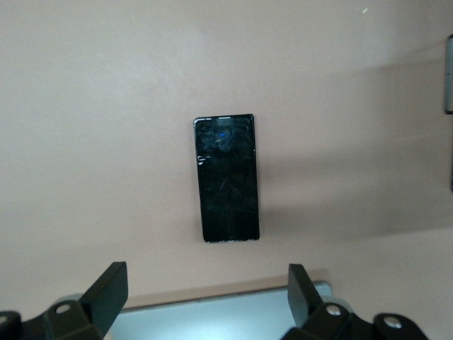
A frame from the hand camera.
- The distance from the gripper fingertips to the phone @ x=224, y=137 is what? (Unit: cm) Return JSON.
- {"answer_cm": 18.9}
